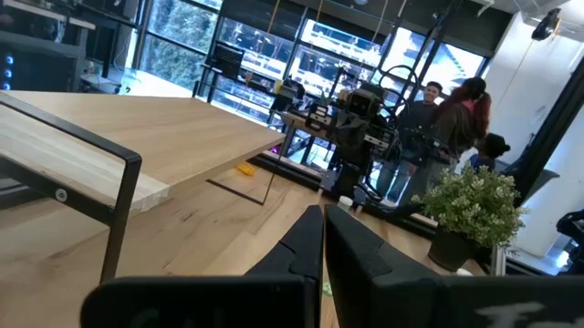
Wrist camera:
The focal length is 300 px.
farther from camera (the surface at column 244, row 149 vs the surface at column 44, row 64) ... The surface at column 44, row 64
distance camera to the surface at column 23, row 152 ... 7.3 inches
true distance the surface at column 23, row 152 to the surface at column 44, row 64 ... 135.4 inches
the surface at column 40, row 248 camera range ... 11.9 inches
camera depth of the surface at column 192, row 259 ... 14.6 inches
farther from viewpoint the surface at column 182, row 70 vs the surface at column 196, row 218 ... The surface at column 182, row 70
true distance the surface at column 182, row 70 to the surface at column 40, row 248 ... 163.5 inches
